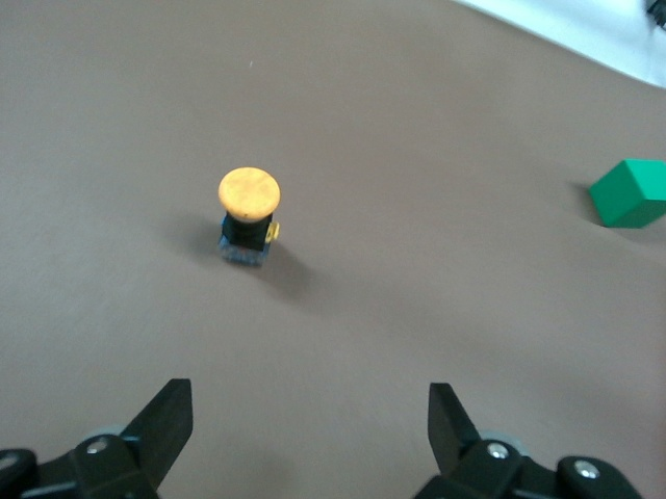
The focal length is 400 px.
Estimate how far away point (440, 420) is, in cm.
13.4
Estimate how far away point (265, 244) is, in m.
0.291
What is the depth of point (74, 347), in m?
0.257
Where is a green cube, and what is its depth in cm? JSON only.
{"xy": [630, 194], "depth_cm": 38.0}
